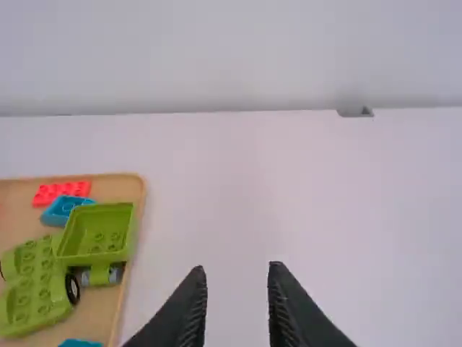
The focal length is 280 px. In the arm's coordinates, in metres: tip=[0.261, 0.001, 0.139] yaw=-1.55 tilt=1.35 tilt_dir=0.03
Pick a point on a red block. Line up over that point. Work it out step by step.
Red block: at (47, 193)
Where the gripper would land: below the image
Offset right in the image: about -0.249 m
Offset up in the image: about 0.214 m
Image right, in the arm's axes = (cos(yaw), sin(yaw)) = (cos(-1.55), sin(-1.55)) = (0.021, -1.000)
Image up, in the arm's axes = (-sin(yaw), cos(yaw)) = (1.000, 0.021)
Move = offset right * image right + offset up * image up = -0.249 * (0.021, -1.000) + 0.214 * (1.000, 0.021) = (0.209, 0.253) m
Goal = tip + move = (0.261, 0.001) + (0.209, 0.253) = (0.470, 0.254) m
Length of the move = sqrt(0.209^2 + 0.253^2) = 0.328 m
Lined up already (within 0.02 m)? 0.328 >= 0.02, so no
